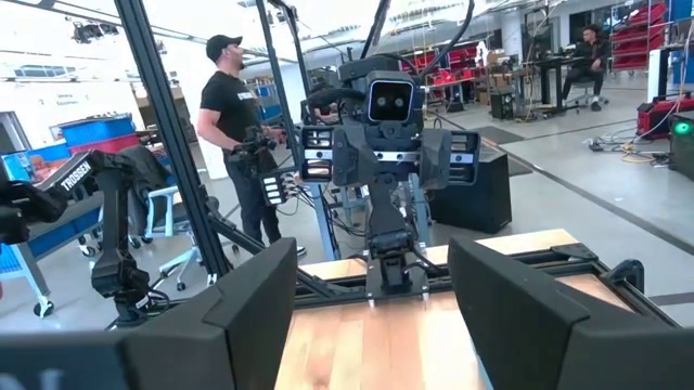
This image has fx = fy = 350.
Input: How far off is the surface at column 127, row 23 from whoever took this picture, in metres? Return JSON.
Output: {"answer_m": 0.585}
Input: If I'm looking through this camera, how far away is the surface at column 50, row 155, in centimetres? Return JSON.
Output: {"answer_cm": 311.8}
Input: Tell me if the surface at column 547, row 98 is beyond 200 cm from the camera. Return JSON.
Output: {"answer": true}
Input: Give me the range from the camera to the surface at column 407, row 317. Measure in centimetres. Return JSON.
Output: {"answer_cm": 62.9}
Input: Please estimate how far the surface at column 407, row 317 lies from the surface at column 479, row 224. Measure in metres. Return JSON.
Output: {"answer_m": 2.045}
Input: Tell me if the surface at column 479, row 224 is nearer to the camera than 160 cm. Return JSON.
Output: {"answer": false}
